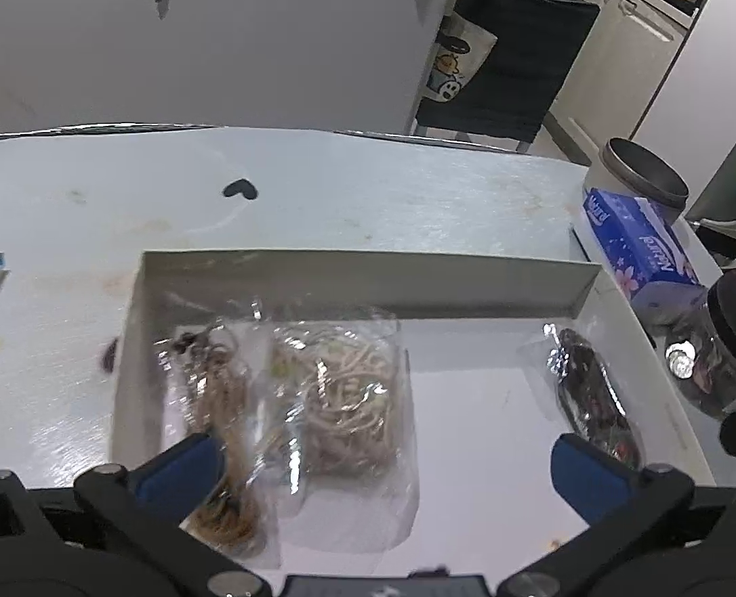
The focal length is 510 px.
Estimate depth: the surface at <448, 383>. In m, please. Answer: About 0.308 m
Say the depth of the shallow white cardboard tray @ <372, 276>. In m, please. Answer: About 0.312 m
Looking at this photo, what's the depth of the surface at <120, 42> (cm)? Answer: About 85.5 cm
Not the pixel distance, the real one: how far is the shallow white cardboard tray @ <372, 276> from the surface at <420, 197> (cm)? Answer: About 14.8 cm
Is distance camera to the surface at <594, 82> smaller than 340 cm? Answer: Yes
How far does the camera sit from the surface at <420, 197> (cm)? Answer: About 43.2 cm
